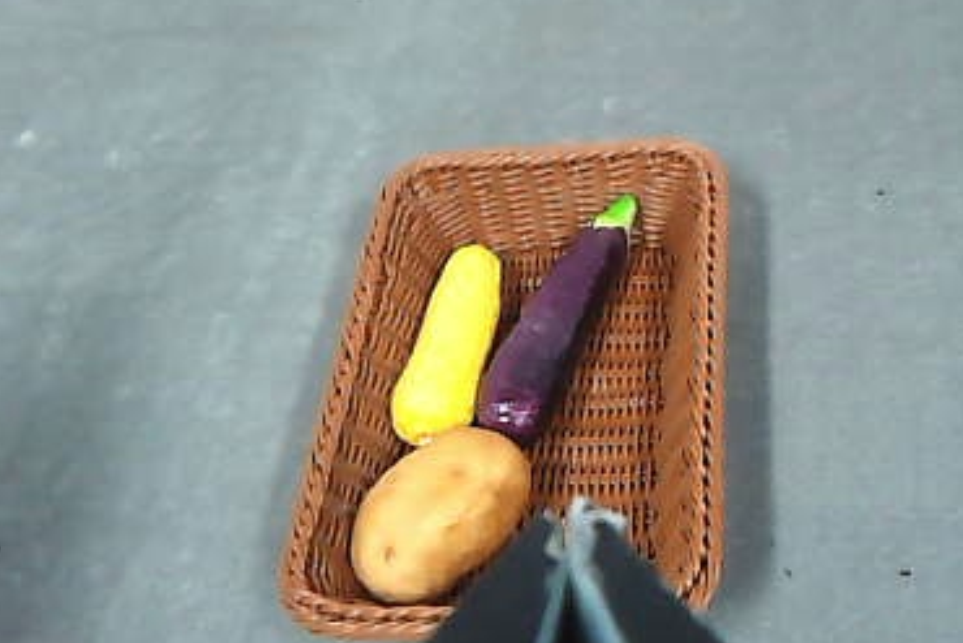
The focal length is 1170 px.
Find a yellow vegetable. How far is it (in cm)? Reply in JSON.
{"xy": [443, 344], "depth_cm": 58.8}
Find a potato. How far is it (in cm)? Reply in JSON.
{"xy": [438, 511], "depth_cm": 51.6}
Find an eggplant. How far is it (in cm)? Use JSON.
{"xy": [555, 334], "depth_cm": 59.0}
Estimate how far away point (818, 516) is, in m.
0.565
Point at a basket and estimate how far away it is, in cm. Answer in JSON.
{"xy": [691, 344], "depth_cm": 57.0}
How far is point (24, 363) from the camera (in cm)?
69.6
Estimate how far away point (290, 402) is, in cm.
65.0
